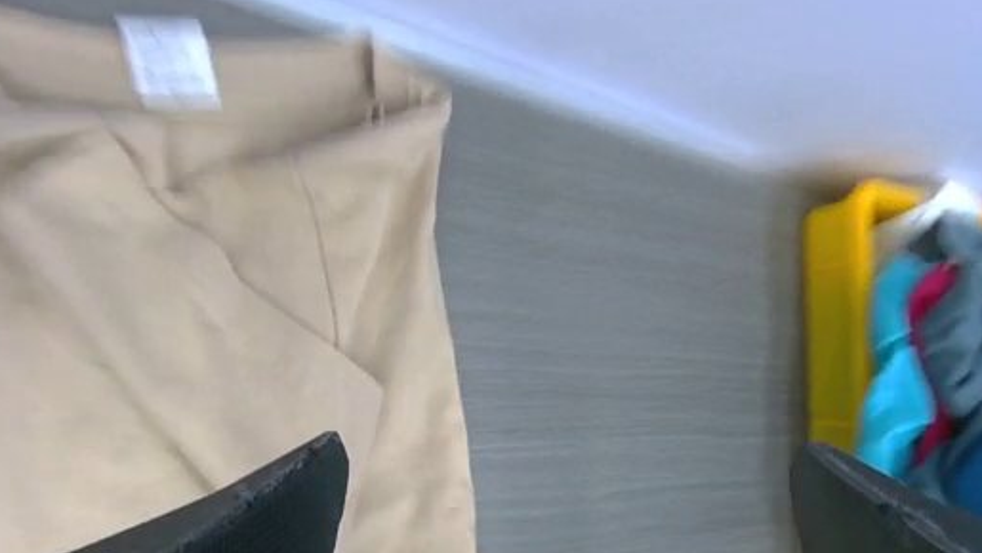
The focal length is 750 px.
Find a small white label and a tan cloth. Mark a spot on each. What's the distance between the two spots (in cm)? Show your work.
Small white label: at (166, 48), depth ≈ 32.8 cm
Tan cloth: at (210, 286), depth ≈ 33.8 cm
Offset across the image ≈ 10.6 cm
Depth offset = 33.8 - 32.8 = 1.0 cm
Total distance = sqrt(offset across the image^2 + depth offset^2) = sqrt(10.6^2 + 1.0^2) = 10.6 cm
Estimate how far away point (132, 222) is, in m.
0.319
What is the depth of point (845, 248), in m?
0.582
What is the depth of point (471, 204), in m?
0.425
